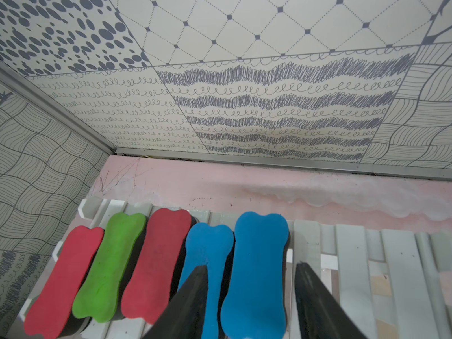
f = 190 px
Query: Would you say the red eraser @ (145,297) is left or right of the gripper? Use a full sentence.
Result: The side of the gripper that the red eraser @ (145,297) is on is the left.
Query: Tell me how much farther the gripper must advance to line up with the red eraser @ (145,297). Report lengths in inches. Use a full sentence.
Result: The gripper's remaining advance to be level with the red eraser @ (145,297) is 0.6 inches.
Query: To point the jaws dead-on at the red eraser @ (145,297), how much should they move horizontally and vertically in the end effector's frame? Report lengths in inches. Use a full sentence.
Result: In the gripper's own frame, pointing the fingers straight at the red eraser @ (145,297) calls for a shift of 2.8 inches to the left and 1.7 inches down.
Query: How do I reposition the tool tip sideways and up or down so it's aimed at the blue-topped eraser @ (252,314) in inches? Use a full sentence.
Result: To face the blue-topped eraser @ (252,314) head-on, the hand should translate 0.1 inches to the right and 1.4 inches down.
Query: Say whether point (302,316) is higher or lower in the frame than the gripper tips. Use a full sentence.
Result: In the frame, point (302,316) appears lower than the gripper tips.
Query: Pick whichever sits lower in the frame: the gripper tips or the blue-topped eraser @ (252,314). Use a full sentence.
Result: The blue-topped eraser @ (252,314) is lower in the frame.
